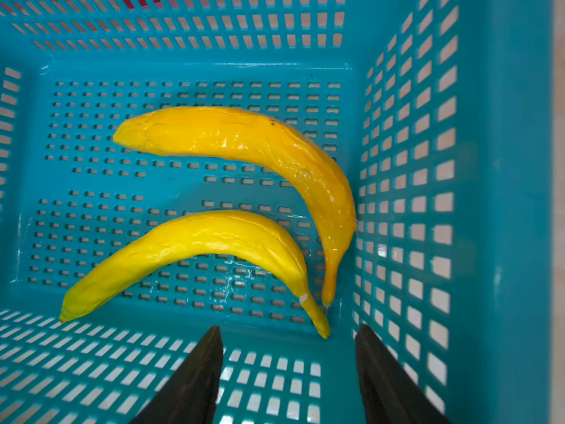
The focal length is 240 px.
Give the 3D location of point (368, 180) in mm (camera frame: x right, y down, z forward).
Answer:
(60, -21, 164)

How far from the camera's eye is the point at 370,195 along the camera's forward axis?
15.9 centimetres

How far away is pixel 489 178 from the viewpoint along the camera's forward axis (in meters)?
0.071

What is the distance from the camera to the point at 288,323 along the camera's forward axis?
17.6 centimetres

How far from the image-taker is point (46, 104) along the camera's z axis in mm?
220

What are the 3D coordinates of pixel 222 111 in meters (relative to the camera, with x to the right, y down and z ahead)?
(-0.042, -0.067, 0.167)

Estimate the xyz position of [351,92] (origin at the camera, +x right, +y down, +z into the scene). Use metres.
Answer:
(0.055, -0.087, 0.183)

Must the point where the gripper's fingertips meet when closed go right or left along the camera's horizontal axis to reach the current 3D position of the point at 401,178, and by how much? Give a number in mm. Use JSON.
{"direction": "right", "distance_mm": 60}

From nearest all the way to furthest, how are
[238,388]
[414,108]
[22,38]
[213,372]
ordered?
[213,372] < [414,108] < [238,388] < [22,38]

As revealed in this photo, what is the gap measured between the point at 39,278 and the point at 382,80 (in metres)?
0.316

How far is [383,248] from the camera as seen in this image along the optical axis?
0.440 ft

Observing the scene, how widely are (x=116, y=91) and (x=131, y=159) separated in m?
0.061

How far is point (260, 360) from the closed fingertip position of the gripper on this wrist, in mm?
76

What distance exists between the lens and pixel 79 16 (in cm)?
17.6

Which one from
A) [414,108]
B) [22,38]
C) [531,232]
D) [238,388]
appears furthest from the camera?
[22,38]

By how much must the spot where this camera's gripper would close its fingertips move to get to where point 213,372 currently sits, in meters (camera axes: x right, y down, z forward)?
(-0.028, 0.008, -0.007)

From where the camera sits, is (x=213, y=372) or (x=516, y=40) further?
(x=213, y=372)

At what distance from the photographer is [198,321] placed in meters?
0.190

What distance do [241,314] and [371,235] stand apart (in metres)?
0.112

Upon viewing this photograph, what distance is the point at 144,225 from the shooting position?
7.90 inches

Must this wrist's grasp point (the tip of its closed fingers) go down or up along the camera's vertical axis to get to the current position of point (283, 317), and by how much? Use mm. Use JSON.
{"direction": "down", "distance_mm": 25}

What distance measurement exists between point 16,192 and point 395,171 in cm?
31.0

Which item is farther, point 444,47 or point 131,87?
point 131,87

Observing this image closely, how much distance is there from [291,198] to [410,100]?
0.320 feet

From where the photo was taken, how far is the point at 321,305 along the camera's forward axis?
0.170 meters

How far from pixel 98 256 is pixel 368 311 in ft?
0.724

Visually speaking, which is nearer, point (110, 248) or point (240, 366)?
point (240, 366)
